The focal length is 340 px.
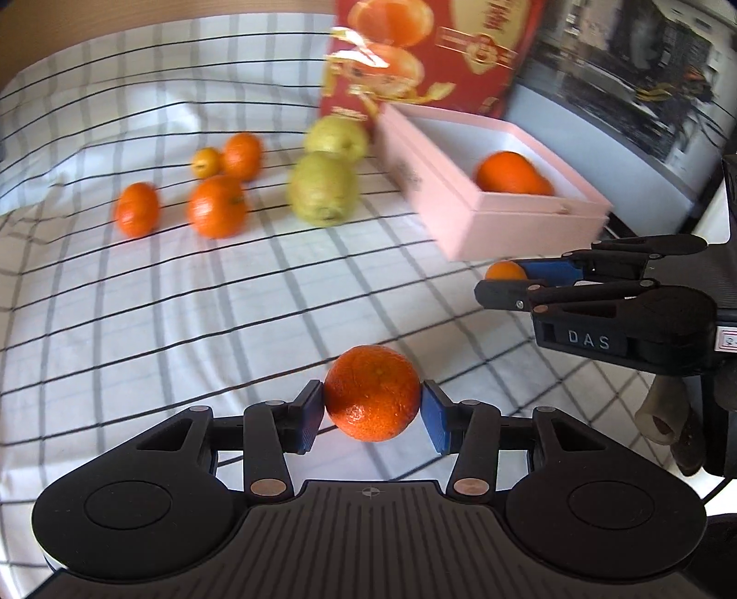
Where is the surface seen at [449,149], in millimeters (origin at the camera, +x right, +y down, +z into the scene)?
(104, -198, 404)

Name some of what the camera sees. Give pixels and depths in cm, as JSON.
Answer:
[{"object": "mandarin", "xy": [372, 392], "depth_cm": 12.5}]

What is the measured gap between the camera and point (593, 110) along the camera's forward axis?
366 millimetres

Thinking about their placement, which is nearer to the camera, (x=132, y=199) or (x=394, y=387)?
(x=394, y=387)

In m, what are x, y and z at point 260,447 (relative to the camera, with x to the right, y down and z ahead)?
(-0.025, 0.034, 0.073)

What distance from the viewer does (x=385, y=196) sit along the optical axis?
0.325 meters

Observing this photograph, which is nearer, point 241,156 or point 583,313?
point 583,313

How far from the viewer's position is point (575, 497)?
0.167ft

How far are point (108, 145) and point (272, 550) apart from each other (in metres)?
0.389

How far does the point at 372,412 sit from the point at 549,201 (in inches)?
9.38

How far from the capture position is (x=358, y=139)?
31.2cm

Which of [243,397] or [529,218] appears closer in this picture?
[243,397]

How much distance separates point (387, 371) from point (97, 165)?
35.2cm

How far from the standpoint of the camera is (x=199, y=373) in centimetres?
17.5

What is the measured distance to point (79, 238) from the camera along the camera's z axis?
22.4cm

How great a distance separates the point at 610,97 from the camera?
1.055ft

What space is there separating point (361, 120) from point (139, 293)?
1.051 ft

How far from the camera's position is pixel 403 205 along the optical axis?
32.1cm
